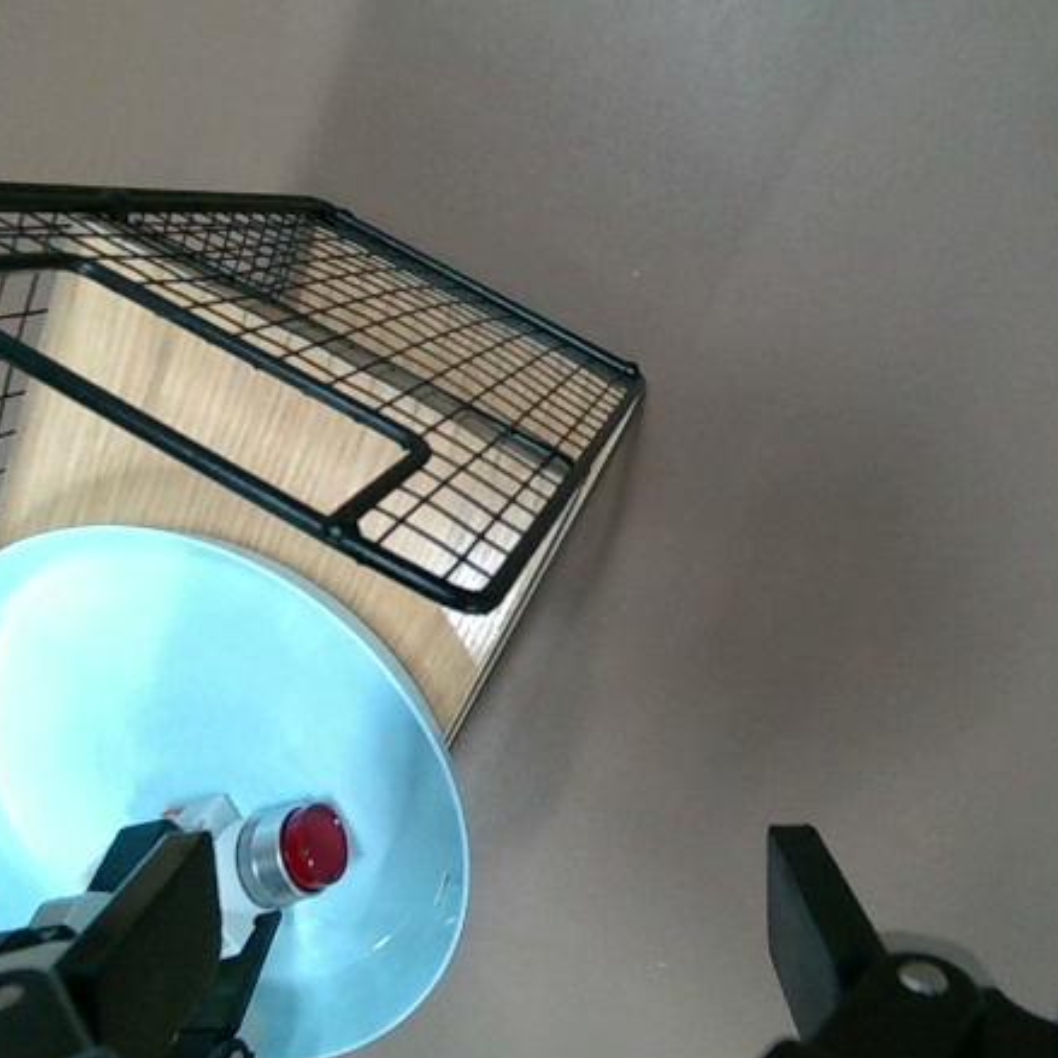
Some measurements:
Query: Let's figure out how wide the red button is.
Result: 19 mm
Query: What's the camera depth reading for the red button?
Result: 272 mm
